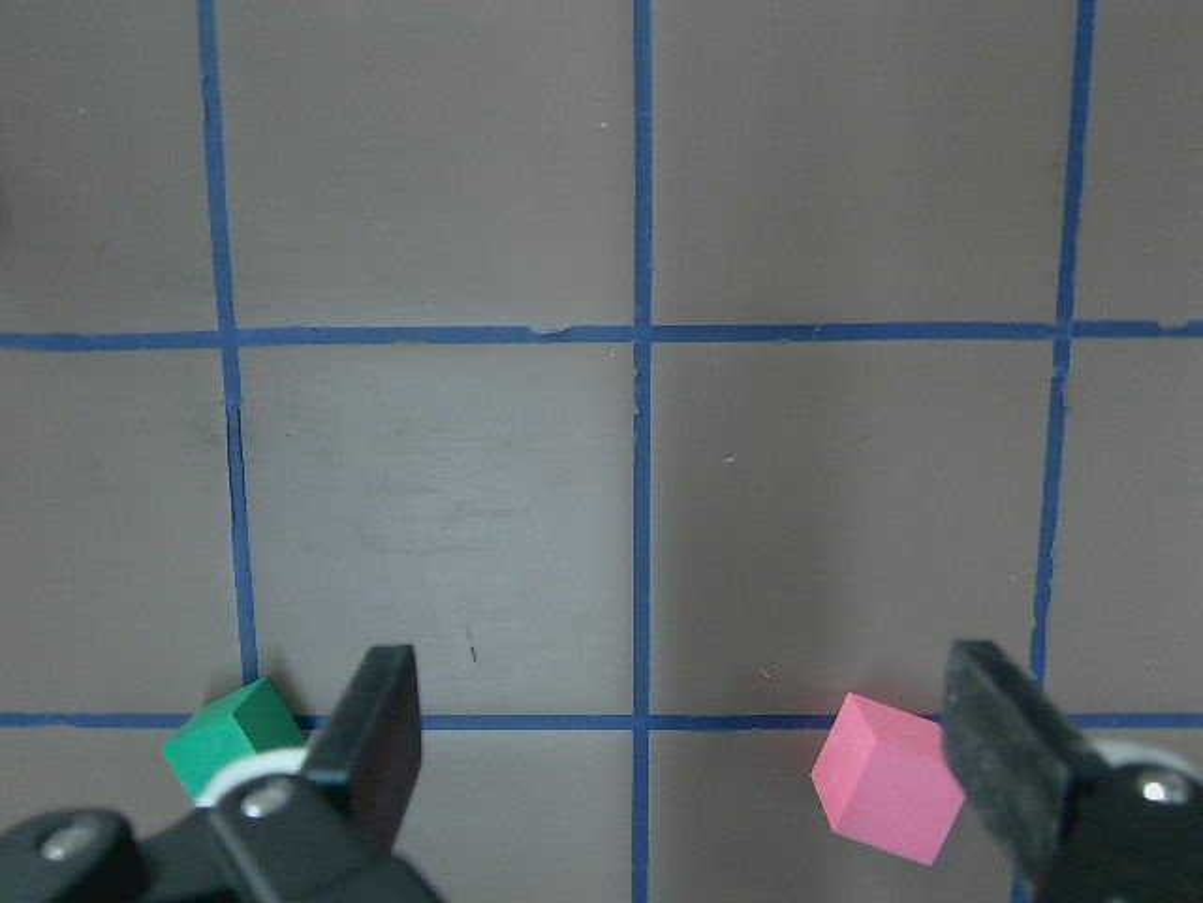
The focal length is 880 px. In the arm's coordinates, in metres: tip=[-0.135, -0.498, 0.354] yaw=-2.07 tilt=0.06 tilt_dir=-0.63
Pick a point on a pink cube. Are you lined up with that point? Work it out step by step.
Pink cube: at (888, 789)
Going straight down, the gripper lands at: (646, 422)
Error right in the image ≈ 0.127 m
Error up in the image ≈ -0.191 m
Image right, in the arm's axes = (cos(yaw), sin(yaw)) = (cos(-2.07), sin(-2.07)) = (-0.479, -0.878)
Image up, in the arm's axes = (-sin(yaw), cos(yaw)) = (0.878, -0.479)
Move = error right × image right + error up × image up = 0.127 × (-0.479, -0.878) + (-0.191) × (0.878, -0.479) = (-0.229, -0.020) m
New position = tip + move = (-0.135, -0.498) + (-0.229, -0.020) = (-0.364, -0.518) m
Distance to move = √((-0.229)² + (-0.020)²) = 0.230 m
Lined up (within 0.02 m)? 0.230 ≥ 0.02, so no
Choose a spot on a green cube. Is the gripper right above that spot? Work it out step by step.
Green cube: at (249, 723)
Going straight down, the gripper lands at: (646, 422)
Error right in the image ≈ -0.225 m
Error up in the image ≈ -0.162 m
Image right, in the arm's axes = (cos(yaw), sin(yaw)) = (cos(-2.07), sin(-2.07)) = (-0.479, -0.878)
Image up, in the arm's axes = (-sin(yaw), cos(yaw)) = (0.878, -0.479)
Move = error right × image right + error up × image up = -0.225 × (-0.479, -0.878) + (-0.162) × (0.878, -0.479) = (-0.034, 0.275) m
New position = tip + move = (-0.135, -0.498) + (-0.034, 0.275) = (-0.169, -0.223) m
Distance to move = √((-0.034)² + 0.275²) = 0.277 m
Lined up (within 0.02 m)? 0.277 ≥ 0.02, so no
